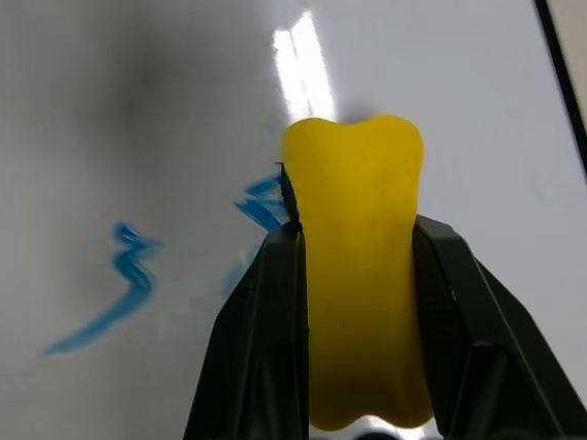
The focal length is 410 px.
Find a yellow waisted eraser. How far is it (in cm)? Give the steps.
Location: (353, 175)
Edge pixels: (352, 126), (363, 414)
Span in pixels = sqrt((363 - 352)^2 + (414 - 126)^2) = 288 px
Actual span: about 6.0 cm
Distance from the camera = focal length * actual span / span in pixels = 410 * 6.0 / 288 = 8.5 cm
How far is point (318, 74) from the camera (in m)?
0.119
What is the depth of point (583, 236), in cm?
12.4
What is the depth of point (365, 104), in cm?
12.0
